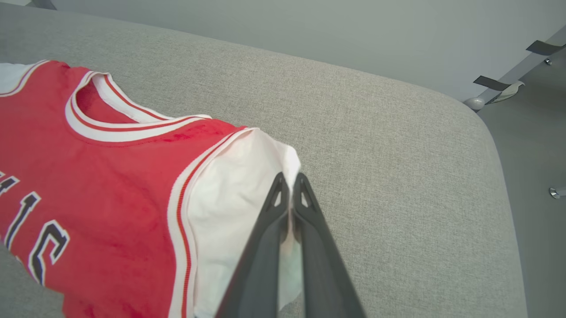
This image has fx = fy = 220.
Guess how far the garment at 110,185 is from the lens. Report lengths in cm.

18.1 centimeters

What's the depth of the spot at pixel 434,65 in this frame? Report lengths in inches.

16.3 inches

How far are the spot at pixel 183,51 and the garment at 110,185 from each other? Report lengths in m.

0.197 meters

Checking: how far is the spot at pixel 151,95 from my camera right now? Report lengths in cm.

24.4 centimeters

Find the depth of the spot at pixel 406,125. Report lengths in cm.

26.5 centimeters

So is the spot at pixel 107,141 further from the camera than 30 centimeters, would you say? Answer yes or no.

No

